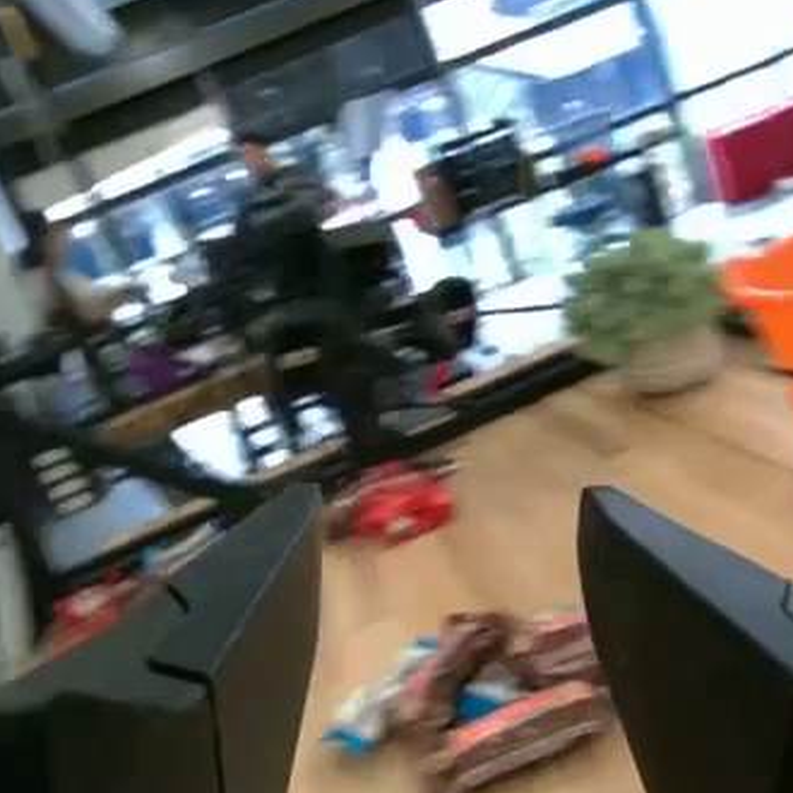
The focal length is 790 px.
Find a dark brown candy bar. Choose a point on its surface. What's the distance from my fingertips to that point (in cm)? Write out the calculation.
Where the fingertips would meet: at (471, 529), depth ≈ 10.9 cm
Dark brown candy bar: at (561, 714), depth ≈ 35.0 cm
Ahead = object depth - fingertip depth = 35.0 - 10.9 = 24.1 cm
Right of the fingertips ≈ 6.4 cm
Down from the fingertips ≈ 12.4 cm
Distance = √(ahead² + right² + down²) = √(24.1² + 6.4² + 12.4²) = 27.8 cm
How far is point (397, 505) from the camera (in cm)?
65.0
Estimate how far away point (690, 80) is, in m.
4.48
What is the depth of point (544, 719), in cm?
35.0
